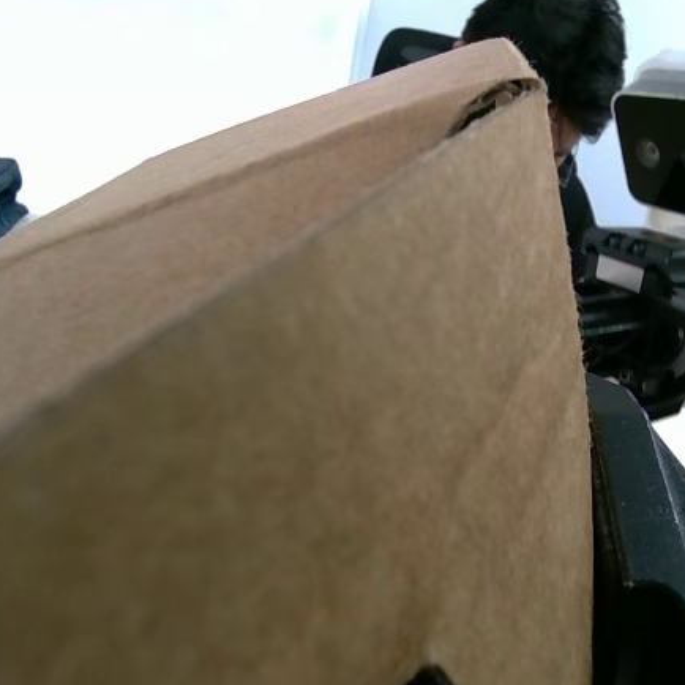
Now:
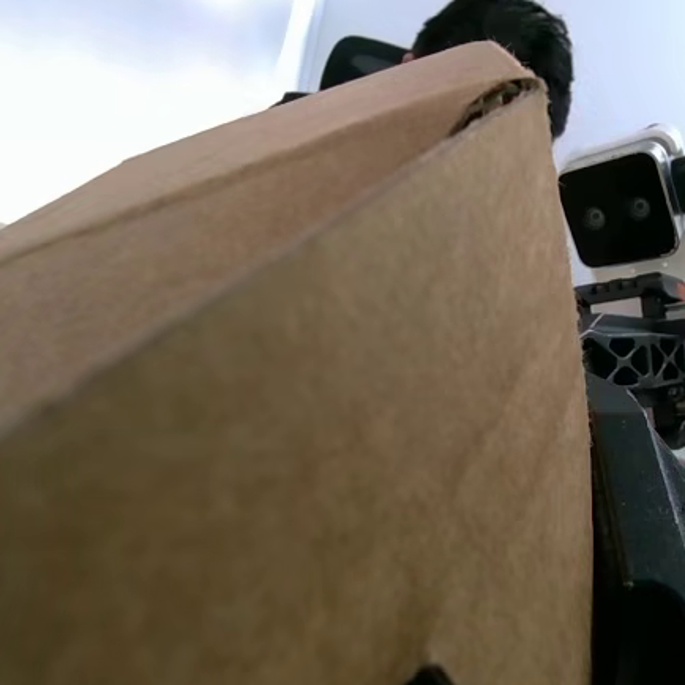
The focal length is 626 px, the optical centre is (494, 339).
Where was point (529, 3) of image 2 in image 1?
out of view
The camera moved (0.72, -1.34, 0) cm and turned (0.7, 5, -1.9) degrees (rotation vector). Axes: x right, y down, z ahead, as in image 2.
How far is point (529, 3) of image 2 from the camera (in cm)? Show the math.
Match in image 1: out of view, so can't triangulate
Estimated depth ≈ 79.8 cm
